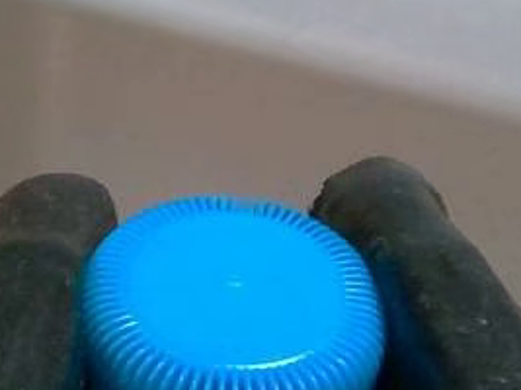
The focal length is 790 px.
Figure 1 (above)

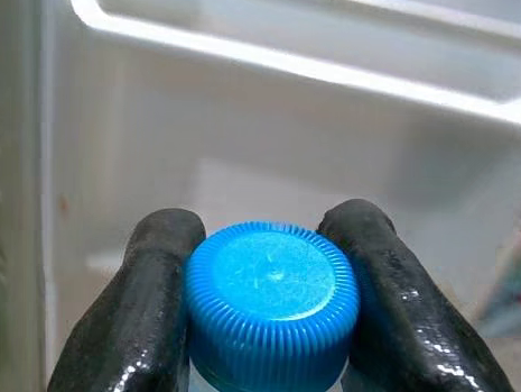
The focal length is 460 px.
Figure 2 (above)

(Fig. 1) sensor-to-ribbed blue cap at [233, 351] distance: 0.069 metres
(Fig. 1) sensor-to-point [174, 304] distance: 0.073 metres
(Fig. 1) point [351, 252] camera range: 0.082 metres
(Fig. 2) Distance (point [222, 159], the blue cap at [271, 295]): 0.335 metres
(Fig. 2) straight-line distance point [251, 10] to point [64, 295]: 0.288 metres
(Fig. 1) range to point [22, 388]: 0.060 metres
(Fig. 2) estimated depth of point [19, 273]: 0.528 metres
